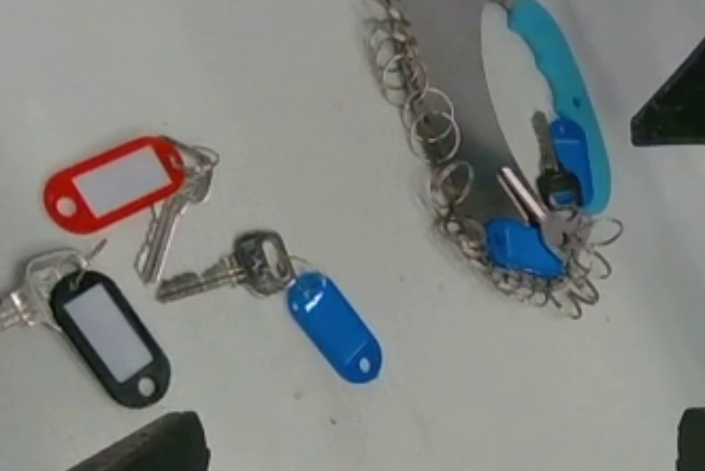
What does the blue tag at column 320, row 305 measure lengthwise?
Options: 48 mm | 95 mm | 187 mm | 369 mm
48 mm
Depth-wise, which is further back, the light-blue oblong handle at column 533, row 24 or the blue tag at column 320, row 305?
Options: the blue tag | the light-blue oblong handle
the light-blue oblong handle
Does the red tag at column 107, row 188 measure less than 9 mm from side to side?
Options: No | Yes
No
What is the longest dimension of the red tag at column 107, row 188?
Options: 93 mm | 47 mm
47 mm
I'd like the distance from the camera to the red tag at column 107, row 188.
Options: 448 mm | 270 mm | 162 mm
270 mm
